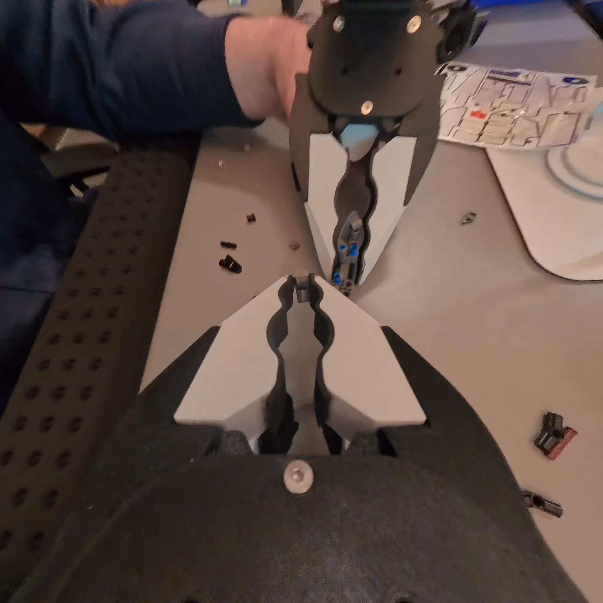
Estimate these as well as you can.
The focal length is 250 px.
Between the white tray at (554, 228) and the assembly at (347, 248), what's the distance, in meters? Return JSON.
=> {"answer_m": 0.182}
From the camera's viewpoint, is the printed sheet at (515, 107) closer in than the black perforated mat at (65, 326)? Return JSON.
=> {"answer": false}
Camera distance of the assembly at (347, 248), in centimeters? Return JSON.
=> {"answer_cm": 18.9}
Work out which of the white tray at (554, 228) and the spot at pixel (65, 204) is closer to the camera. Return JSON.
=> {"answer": "white tray at (554, 228)"}
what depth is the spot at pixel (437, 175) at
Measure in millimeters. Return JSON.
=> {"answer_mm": 257}
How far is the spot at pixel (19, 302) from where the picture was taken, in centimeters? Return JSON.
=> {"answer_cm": 23.5}
